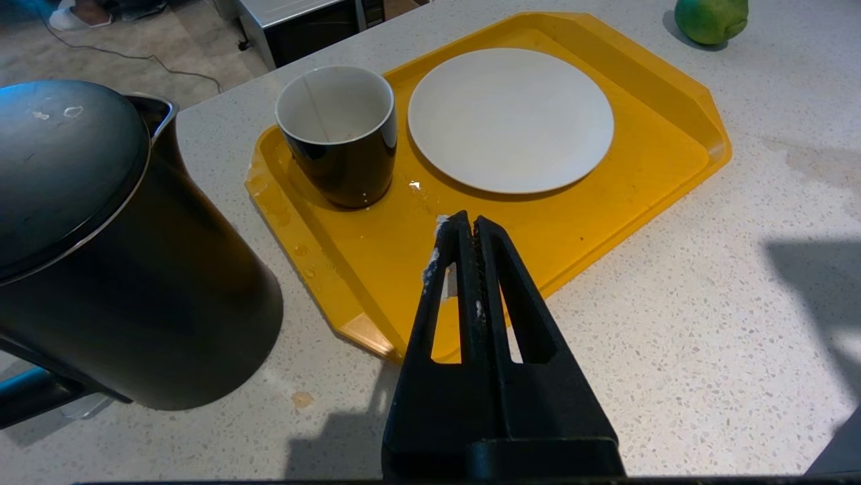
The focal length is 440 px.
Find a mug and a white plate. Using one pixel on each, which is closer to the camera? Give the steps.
Mug: pixel (336, 120), depth ~ 38.5 cm
White plate: pixel (509, 116), depth ~ 45.1 cm
Compare the depths: 38.5 < 45.1
Closer: mug
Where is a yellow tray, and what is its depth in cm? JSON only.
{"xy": [357, 250], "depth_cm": 37.8}
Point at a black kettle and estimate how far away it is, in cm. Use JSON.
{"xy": [142, 308], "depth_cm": 22.0}
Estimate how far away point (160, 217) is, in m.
0.210
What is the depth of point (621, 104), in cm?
47.3
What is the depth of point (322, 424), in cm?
30.9
